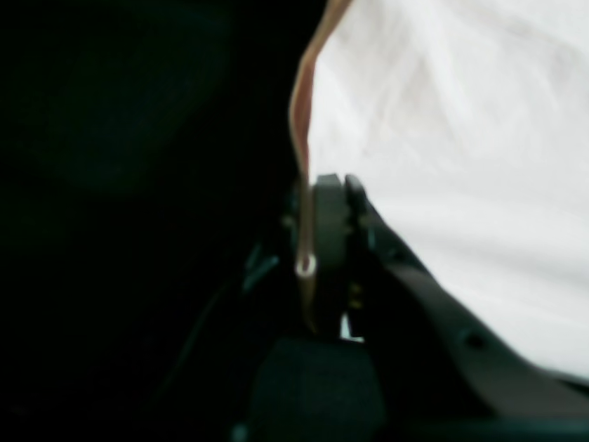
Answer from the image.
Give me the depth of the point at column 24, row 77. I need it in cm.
Roughly 14.2 cm.

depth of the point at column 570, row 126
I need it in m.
Roughly 0.164 m.

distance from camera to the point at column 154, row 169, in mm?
Roughly 140 mm.

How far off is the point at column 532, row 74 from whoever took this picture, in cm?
Roughly 16.5 cm.

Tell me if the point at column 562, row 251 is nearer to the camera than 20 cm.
Yes.

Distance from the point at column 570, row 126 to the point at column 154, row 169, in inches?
Roughly 7.0 in.

